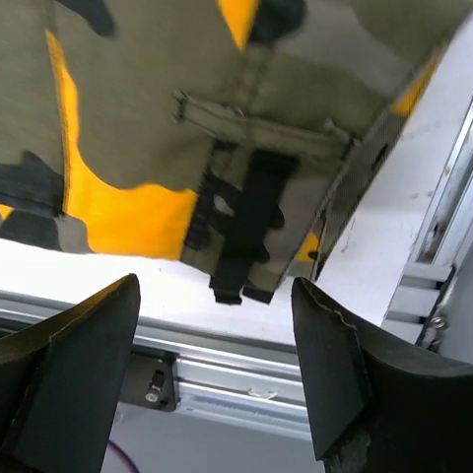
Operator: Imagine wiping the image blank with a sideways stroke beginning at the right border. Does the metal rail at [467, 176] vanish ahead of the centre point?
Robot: yes
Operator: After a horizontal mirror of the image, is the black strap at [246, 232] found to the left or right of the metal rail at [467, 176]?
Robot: right
